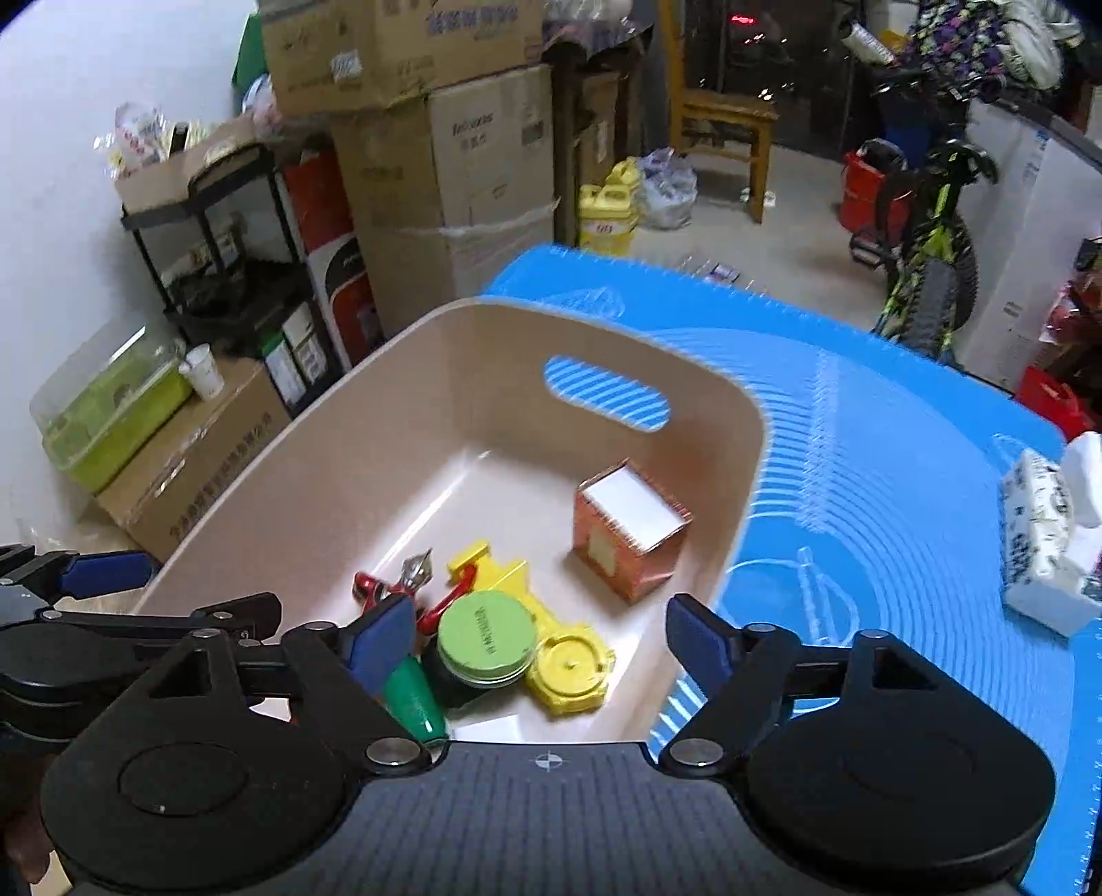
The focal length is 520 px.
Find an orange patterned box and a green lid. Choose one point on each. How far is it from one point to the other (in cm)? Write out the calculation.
Orange patterned box: at (631, 535), depth ≈ 25.6 cm
Green lid: at (486, 637), depth ≈ 23.9 cm
Offset in the image plane ≈ 8.6 cm
Depth offset = 25.6 - 23.9 = 1.7 cm
Total distance = √(offset in the image plane² + depth offset²) = √(8.6² + 1.7²) = 8.8 cm
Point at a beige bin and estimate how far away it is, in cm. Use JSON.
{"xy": [331, 495], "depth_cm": 26.8}
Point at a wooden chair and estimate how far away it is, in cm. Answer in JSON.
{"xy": [724, 116], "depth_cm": 133.8}
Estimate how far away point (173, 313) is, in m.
0.82
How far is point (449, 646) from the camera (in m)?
0.23
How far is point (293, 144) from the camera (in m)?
0.72
